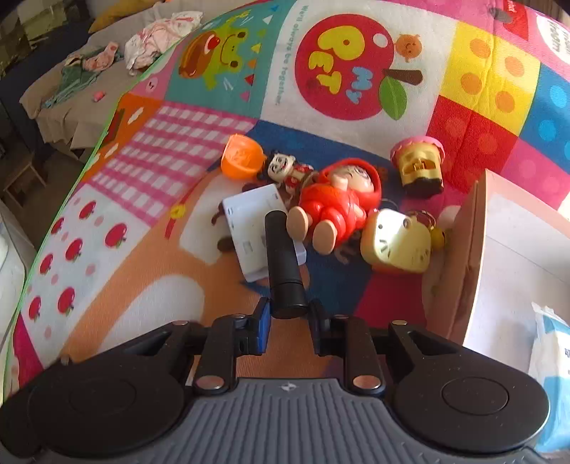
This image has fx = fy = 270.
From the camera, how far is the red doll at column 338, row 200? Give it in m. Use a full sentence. The red doll at column 338, row 200 lies at roughly 0.18 m from the camera.
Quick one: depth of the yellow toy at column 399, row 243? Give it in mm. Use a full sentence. The yellow toy at column 399, row 243 lies at roughly 177 mm from the camera.
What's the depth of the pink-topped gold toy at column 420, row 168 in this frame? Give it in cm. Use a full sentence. The range from the camera to the pink-topped gold toy at column 420, row 168 is 21 cm.
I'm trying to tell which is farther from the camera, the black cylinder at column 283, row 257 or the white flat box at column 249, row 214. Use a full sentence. From the camera's viewpoint, the farther of the black cylinder at column 283, row 257 and the white flat box at column 249, row 214 is the white flat box.
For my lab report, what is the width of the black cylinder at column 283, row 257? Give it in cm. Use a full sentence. A gripper closing on the black cylinder at column 283, row 257 needs an opening of about 2 cm.
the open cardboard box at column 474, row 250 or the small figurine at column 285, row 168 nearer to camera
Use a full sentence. Between the open cardboard box at column 474, row 250 and the small figurine at column 285, row 168, the lens is nearest to the open cardboard box.
